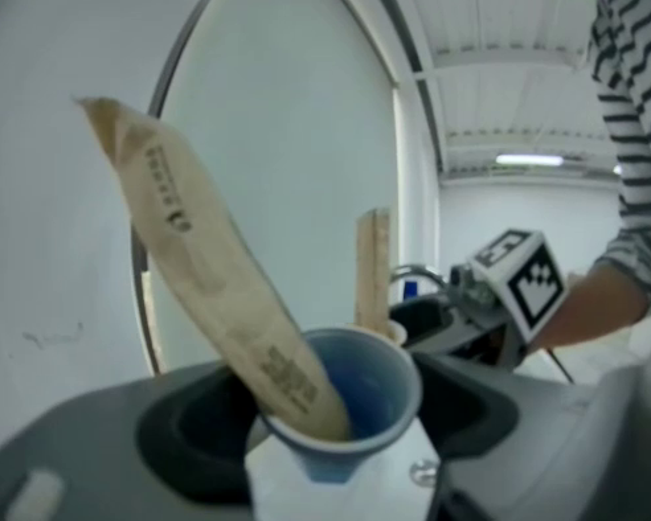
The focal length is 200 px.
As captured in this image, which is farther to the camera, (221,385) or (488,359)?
(488,359)

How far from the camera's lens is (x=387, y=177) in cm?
116.5

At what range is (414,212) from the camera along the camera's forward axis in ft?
4.632

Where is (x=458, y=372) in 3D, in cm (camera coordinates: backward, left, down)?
(-6.5, -5.4, 4.6)

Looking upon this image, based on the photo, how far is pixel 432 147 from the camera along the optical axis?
2581mm

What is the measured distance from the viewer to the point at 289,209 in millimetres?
465

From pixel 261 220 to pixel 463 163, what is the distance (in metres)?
4.506

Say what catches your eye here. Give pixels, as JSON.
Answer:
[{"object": "blue cup", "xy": [352, 403]}]

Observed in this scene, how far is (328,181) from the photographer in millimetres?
618

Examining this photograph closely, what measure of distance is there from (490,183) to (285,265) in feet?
15.995

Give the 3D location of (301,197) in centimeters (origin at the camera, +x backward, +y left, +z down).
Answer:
(-50.3, 6.4, -16.4)

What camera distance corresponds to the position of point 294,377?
0.070 metres

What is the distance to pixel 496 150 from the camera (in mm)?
2499

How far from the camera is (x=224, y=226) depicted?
68mm

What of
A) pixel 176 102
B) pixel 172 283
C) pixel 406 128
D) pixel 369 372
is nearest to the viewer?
pixel 172 283

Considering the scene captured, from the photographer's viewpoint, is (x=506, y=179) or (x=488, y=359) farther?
(x=506, y=179)

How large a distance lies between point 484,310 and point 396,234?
135.0 cm

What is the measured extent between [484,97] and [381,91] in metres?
1.688
